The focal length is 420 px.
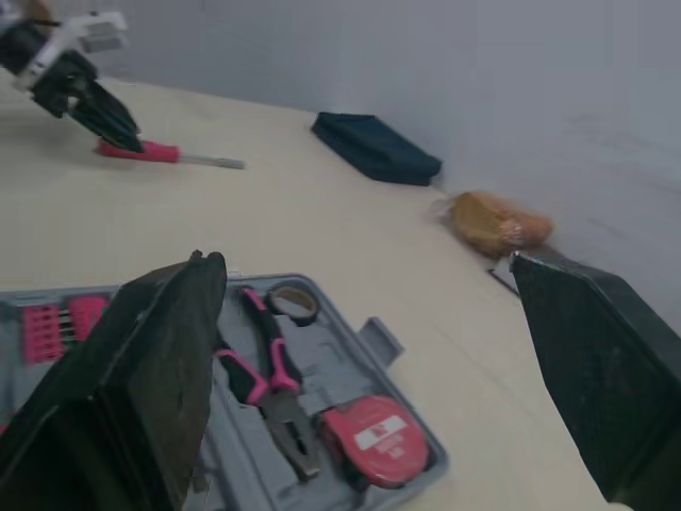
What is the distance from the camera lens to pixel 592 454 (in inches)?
2.79

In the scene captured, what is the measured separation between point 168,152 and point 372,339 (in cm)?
33.8

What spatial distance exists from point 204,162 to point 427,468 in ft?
1.43

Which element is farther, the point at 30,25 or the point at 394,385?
the point at 30,25

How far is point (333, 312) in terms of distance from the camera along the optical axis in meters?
0.35

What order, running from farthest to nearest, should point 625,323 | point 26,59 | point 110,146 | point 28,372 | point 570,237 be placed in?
1. point 570,237
2. point 110,146
3. point 26,59
4. point 28,372
5. point 625,323

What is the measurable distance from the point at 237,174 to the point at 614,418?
53.3 cm

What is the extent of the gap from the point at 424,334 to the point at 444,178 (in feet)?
1.69

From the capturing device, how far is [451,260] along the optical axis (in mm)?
602

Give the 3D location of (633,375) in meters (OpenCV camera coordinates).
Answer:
(0.042, 0.018, 0.060)

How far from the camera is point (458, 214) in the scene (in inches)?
27.03

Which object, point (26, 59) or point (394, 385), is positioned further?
point (26, 59)

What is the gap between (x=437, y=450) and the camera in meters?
0.27

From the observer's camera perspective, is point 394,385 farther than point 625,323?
Yes

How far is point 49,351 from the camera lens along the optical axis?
0.23 metres

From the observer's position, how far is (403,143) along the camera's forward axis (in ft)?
2.90

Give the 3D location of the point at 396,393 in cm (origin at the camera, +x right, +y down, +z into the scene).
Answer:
(3.9, 9.8, 29.4)

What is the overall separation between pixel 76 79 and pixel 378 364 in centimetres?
37.7

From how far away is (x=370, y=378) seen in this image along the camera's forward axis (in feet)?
1.01

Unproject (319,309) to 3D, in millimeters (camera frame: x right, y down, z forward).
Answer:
(-18, 47, 352)

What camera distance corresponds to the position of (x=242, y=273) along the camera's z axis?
379 millimetres

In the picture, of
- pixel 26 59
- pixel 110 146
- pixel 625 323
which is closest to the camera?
pixel 625 323
